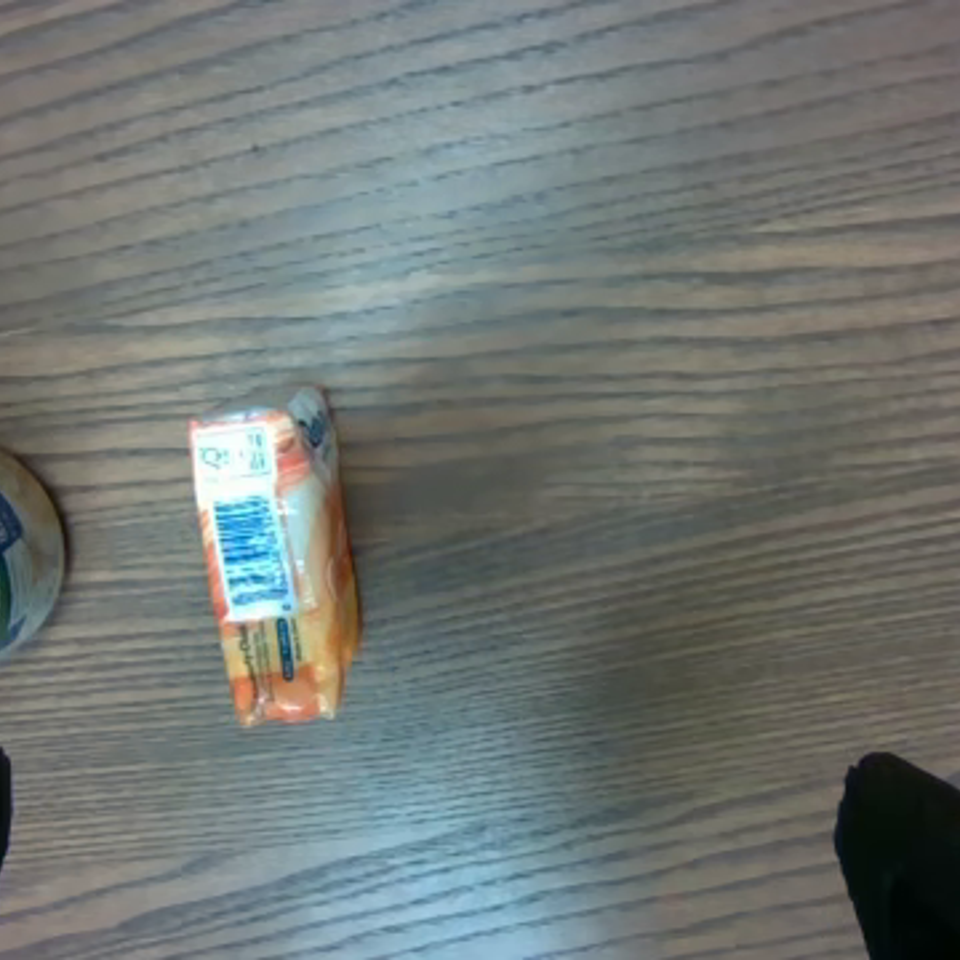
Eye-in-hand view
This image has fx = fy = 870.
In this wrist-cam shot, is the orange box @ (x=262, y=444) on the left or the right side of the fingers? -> I'm going with left.
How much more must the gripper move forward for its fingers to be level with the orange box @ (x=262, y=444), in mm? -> About 104 mm.
